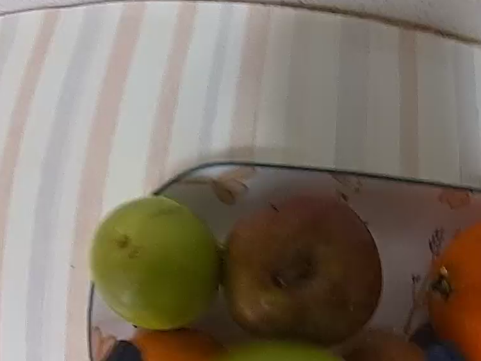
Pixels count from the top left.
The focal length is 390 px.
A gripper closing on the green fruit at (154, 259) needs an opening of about 5.1 centimetres.
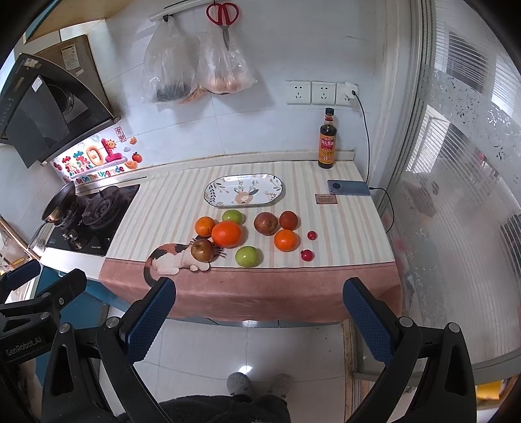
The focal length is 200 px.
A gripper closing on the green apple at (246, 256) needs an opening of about 5.9 centimetres.
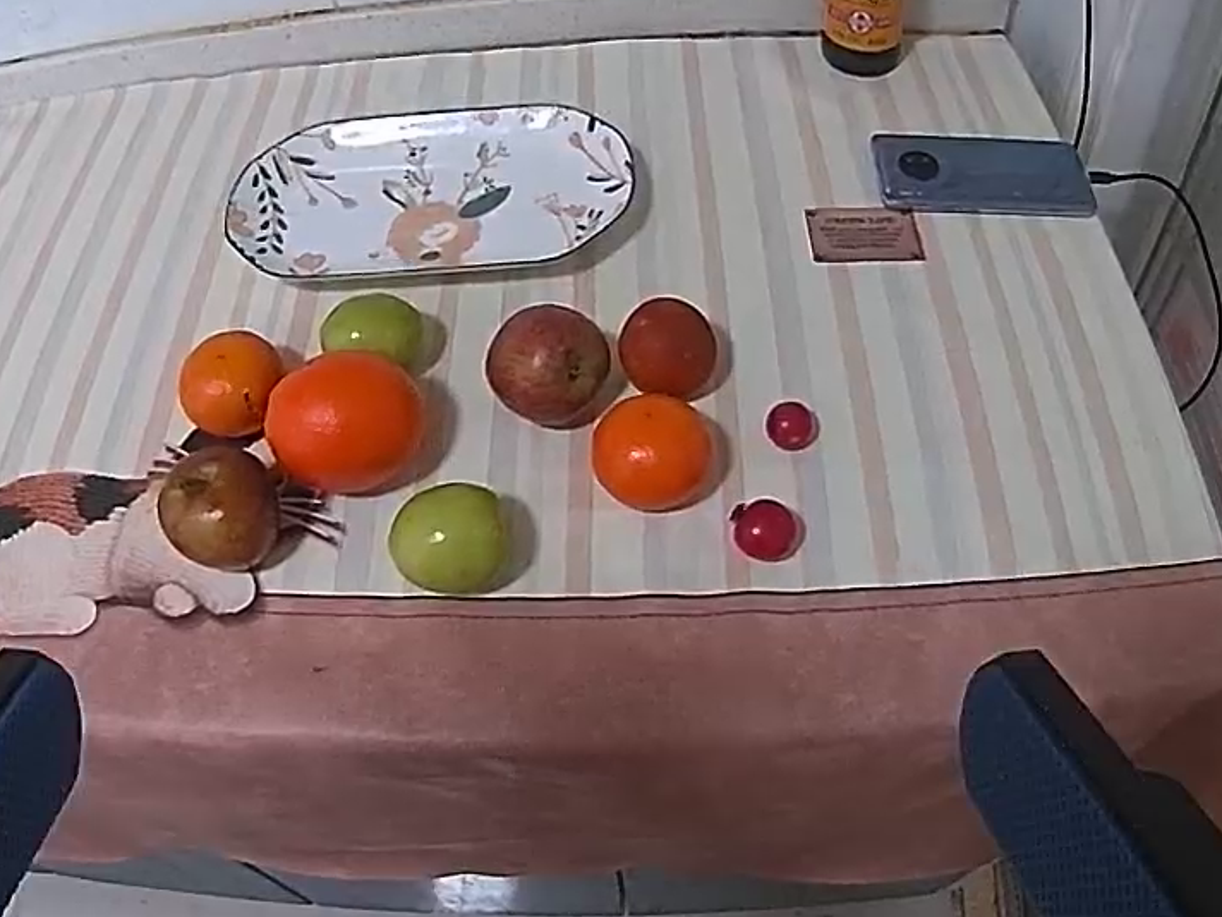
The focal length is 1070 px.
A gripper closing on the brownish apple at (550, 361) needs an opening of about 6.6 centimetres.
